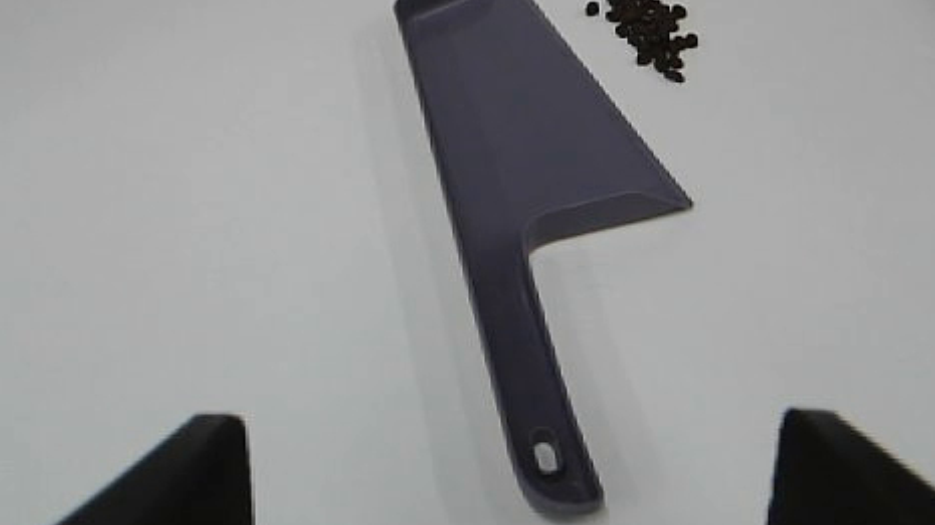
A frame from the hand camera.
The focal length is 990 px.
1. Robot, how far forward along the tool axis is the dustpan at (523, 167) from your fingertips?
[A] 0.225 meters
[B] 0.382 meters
B
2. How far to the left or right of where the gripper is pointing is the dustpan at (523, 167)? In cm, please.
right by 1.3 centimeters
